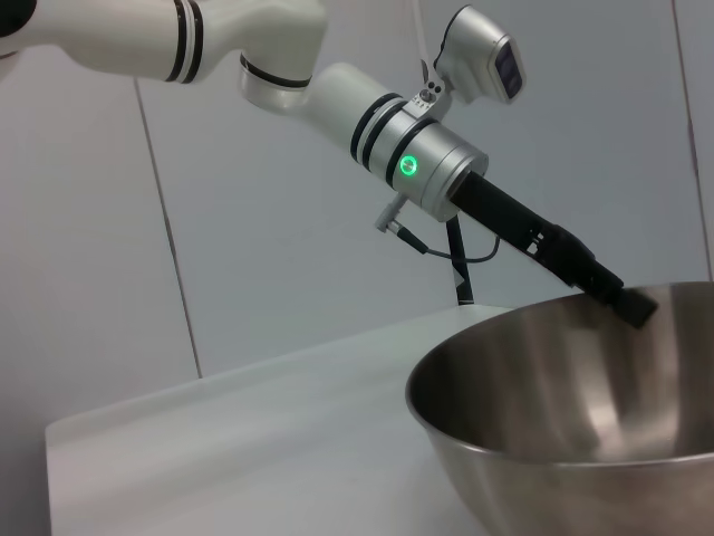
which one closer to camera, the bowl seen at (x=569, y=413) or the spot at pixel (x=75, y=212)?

the bowl seen at (x=569, y=413)

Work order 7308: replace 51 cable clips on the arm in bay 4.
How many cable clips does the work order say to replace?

The work order says to replace 51 cable clips.

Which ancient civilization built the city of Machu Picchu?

Machu Picchu was built by the Inca.

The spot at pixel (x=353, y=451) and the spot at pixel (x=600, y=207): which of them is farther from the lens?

the spot at pixel (x=600, y=207)

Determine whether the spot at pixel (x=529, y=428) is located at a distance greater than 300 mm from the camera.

yes

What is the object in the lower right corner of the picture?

It is a large metal bowl.

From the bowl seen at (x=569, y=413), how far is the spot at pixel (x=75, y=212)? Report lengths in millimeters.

616 mm

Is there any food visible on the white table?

No, there is no food visible on the table.

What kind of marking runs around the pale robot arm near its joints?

Dark bands or rings

